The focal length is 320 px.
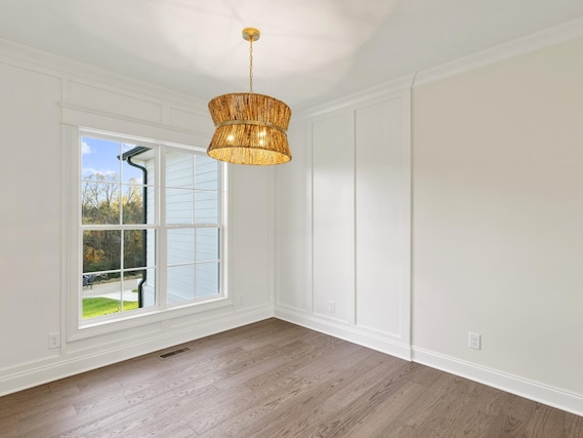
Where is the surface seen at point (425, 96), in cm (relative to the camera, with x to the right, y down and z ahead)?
(125, -114, 295)

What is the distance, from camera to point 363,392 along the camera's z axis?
98.0 inches

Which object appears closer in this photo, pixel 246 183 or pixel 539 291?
pixel 539 291

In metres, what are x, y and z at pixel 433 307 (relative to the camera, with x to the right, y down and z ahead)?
(1.30, 0.80, 2.89)

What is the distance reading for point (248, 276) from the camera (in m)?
4.14

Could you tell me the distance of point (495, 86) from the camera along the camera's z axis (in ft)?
8.38

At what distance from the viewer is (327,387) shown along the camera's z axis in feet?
8.41

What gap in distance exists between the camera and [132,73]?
2.95 metres

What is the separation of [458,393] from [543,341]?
733 mm

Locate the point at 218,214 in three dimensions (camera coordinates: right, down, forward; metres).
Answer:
(-0.90, -0.05, 3.95)

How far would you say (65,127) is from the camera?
2.76m

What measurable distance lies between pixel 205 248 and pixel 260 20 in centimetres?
253

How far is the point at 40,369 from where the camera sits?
8.60 ft

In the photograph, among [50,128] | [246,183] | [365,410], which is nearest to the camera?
[365,410]

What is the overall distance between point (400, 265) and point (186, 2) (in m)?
2.73

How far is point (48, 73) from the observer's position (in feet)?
8.76

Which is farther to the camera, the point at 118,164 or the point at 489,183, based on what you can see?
the point at 118,164

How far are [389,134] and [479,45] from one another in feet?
3.28

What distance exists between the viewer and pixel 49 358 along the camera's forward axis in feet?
8.77

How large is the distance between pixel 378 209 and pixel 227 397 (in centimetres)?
218

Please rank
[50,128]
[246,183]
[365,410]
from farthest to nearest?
1. [246,183]
2. [50,128]
3. [365,410]

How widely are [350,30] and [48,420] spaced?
11.1 ft

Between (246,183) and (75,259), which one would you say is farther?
(246,183)
